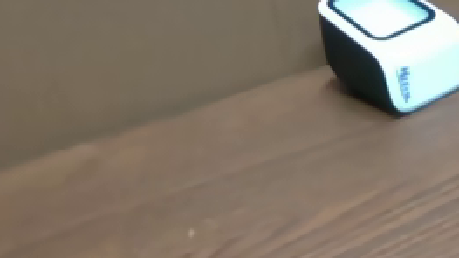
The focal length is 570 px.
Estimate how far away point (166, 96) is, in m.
0.64
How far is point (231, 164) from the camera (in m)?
0.51
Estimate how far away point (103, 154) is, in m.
0.59
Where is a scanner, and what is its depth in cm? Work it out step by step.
Position in the image: (393, 46)
Edges: (334, 72), (449, 14)
Size in the image = √((449 − 334)² + (72 − 14)²) = 129 px
Actual size ≈ 11.7 cm
Depth = focal length × actual size / size in the image = 570 × 11.7 / 129 = 51.7 cm
